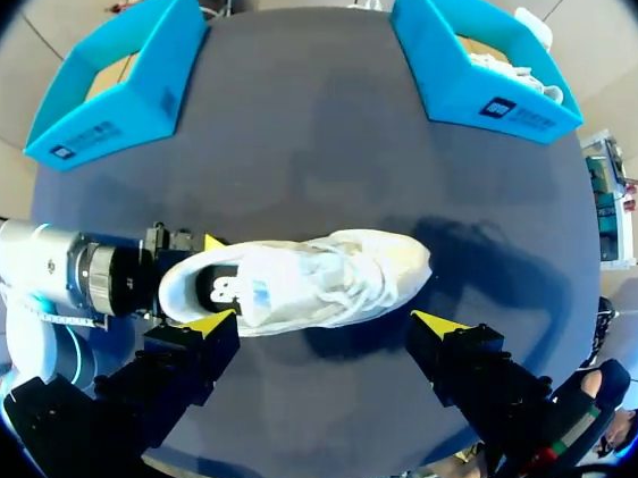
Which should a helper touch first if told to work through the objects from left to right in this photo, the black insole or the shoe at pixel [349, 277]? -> the black insole
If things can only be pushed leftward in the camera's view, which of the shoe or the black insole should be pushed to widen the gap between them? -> the black insole
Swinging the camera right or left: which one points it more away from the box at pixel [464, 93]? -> left
